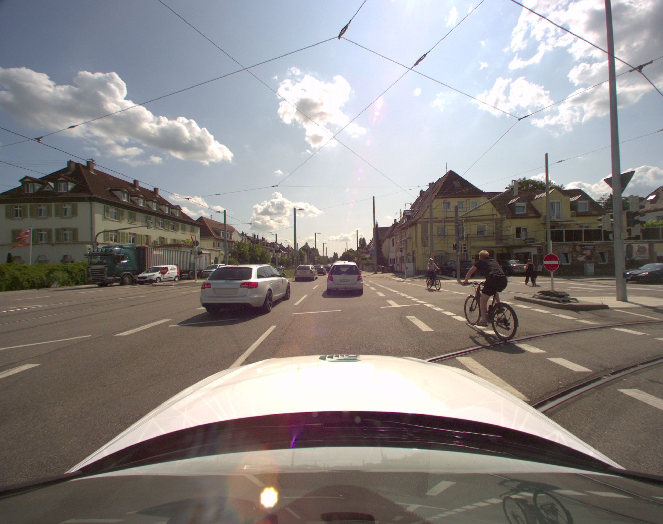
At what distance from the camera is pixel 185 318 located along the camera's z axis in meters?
6.52

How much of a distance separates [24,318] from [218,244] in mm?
56438

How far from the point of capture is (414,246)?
3084cm

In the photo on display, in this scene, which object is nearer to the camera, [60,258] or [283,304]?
[283,304]

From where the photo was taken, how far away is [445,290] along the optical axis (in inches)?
511

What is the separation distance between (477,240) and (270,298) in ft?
92.2

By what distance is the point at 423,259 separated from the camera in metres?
28.9

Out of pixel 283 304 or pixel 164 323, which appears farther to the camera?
pixel 283 304

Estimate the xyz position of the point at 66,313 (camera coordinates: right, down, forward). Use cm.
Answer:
(-904, 174, 832)

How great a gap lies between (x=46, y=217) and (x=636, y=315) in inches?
1956

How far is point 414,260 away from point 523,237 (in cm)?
1230

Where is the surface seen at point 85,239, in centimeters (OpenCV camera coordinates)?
(-3034, -249, 3003)

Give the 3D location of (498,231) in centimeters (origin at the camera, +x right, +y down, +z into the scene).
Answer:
(1854, -332, 2840)

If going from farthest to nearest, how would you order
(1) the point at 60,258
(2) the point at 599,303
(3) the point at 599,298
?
(1) the point at 60,258
(3) the point at 599,298
(2) the point at 599,303

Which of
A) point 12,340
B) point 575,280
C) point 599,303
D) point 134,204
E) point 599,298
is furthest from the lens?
point 134,204

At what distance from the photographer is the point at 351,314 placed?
7.08m

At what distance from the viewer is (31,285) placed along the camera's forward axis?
2129 centimetres

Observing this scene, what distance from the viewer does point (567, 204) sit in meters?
28.0

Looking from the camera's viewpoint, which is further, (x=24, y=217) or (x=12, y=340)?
(x=24, y=217)

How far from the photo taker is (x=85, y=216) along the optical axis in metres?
30.1

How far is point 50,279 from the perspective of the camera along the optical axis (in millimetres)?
22117

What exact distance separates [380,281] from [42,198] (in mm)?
41244

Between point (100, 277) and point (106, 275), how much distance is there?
2.02ft
